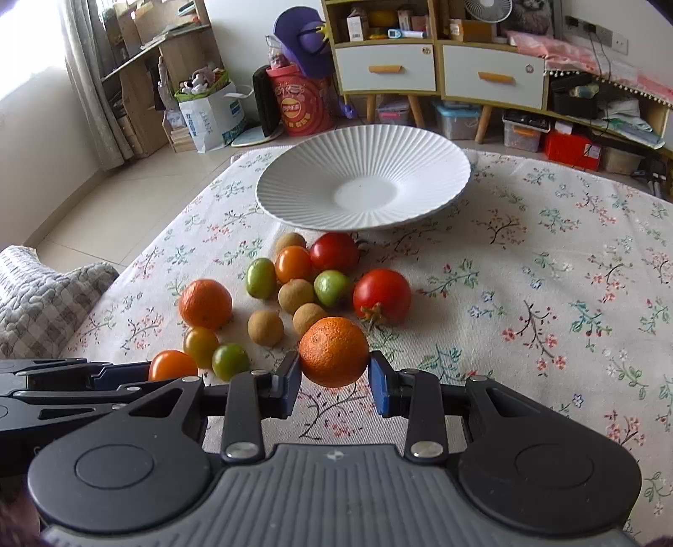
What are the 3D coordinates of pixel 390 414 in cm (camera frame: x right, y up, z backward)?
(1.9, -4.4, -9.9)

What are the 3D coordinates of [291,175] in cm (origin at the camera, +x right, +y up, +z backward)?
(-4.6, 12.0, -32.3)

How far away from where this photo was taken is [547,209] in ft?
0.866

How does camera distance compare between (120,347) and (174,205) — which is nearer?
(120,347)

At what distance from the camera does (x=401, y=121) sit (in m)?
1.098

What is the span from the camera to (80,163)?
152.1 centimetres

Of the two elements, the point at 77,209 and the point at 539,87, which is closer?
the point at 539,87

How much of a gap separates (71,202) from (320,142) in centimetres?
216.5

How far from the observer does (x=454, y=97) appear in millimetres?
899

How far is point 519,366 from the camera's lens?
17.2 centimetres

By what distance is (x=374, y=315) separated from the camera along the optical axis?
19.6 centimetres

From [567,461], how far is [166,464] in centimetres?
7.7

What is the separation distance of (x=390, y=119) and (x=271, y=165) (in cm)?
99.1

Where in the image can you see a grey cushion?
[38,295]

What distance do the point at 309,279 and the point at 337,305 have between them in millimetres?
35

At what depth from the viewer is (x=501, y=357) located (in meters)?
0.179

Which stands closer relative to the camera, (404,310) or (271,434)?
(271,434)

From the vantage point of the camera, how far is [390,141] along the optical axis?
33.6cm

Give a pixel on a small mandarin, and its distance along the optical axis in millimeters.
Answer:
[335, 351], 134 millimeters
